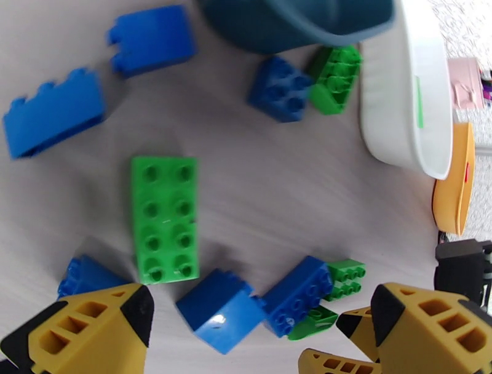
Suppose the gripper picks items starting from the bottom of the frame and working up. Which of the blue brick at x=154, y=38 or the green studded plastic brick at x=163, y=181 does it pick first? the green studded plastic brick
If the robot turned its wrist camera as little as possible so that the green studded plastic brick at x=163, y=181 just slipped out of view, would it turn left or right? right
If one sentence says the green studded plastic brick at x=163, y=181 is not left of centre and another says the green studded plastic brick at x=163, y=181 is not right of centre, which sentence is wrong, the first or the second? the first
